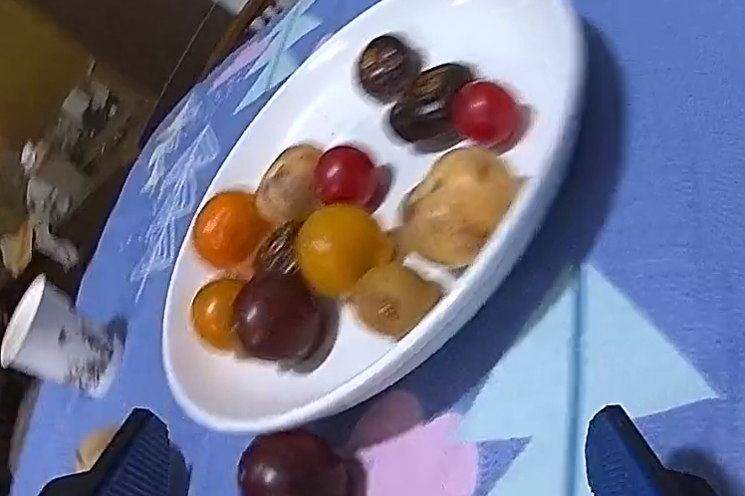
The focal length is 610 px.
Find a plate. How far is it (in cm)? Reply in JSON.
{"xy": [506, 20], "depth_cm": 27.1}
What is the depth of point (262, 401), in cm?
24.8
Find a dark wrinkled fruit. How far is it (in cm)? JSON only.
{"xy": [389, 65], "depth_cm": 31.9}
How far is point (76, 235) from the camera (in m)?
1.408
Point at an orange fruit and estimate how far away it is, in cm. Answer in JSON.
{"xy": [229, 226], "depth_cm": 31.0}
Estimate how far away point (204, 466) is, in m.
0.289
